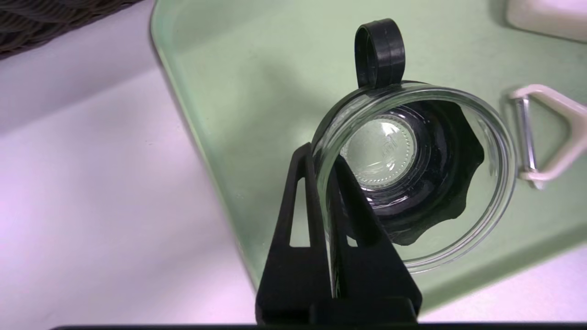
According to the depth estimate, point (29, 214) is eight inches from the camera.
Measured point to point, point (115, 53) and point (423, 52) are nine inches apart.
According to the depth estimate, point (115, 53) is eight inches from the camera.
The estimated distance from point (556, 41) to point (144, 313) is fourteen inches.
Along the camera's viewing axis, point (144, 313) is eight inches out.
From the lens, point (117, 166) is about eight inches away.
